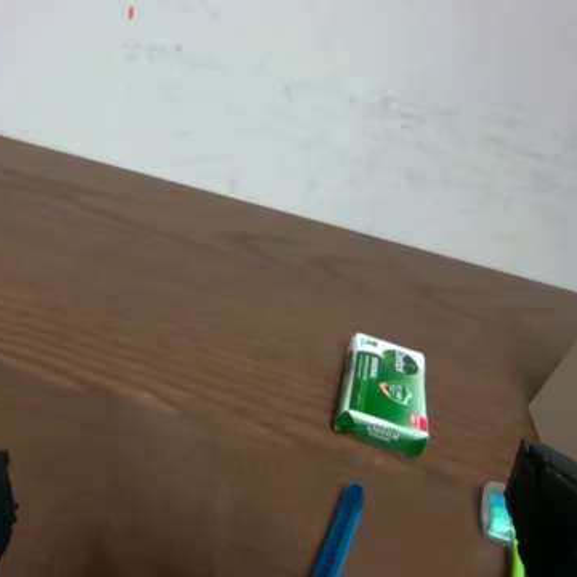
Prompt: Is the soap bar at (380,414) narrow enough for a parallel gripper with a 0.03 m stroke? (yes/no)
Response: No.

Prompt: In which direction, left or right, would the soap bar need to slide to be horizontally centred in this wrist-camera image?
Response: Left.

